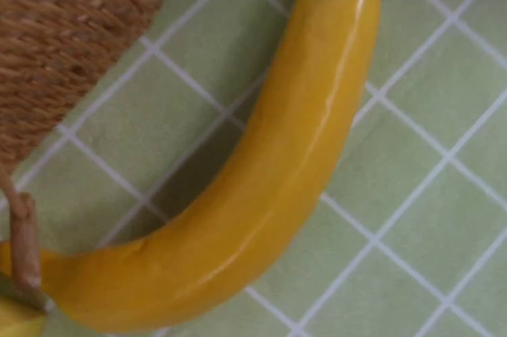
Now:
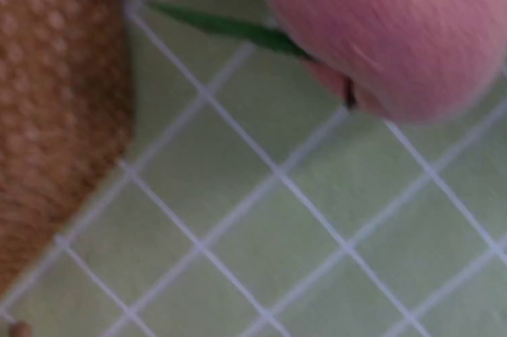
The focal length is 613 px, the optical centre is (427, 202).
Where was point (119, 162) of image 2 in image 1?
[142, 38]
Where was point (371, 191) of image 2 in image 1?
[397, 38]
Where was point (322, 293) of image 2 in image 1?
[360, 147]
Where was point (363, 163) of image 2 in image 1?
[386, 13]
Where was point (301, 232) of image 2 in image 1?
hidden
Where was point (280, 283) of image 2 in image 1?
hidden
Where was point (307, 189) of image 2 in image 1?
hidden
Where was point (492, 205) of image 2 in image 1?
out of view
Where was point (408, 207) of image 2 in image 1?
[434, 49]
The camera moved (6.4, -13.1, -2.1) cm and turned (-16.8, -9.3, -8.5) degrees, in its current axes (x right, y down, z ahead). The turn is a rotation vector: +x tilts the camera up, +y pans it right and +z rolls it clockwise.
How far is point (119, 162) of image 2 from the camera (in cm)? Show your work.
Same point in image 1: (142, 38)
Lens distortion: small
Without the rotation = (142, 38) rotated by (16.8, 9.3, 8.5) degrees = (268, -198)
Parallax in y = -198 - 162 = -360 px
Pixels from centre = -198 - 202 = -400 px
Depth = (focal length * move down - pixels from centre * move ahead) / parallax = (613 * (-13.1) - (-400) * (-2.1)) / (-360) = (-8030.3 - 840) / (-360) = -8870.3 / (-360) = 24.6 cm
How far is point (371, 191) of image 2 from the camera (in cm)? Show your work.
Same point in image 1: (397, 38)
Lens distortion: small
Without the rotation = (397, 38) rotated by (16.8, 9.3, 8.5) degrees = (543, -175)
Parallax in y = -175 - 191 = -366 px
Pixels from centre = -175 - 202 = -377 px
Depth = (focal length * move down - pixels from centre * move ahead) / parallax = (613 * (-13.1) - (-377) * (-2.1)) / (-366) = (-8030.3 - 791.7) / (-366) = -8822 / (-366) = 24.1 cm
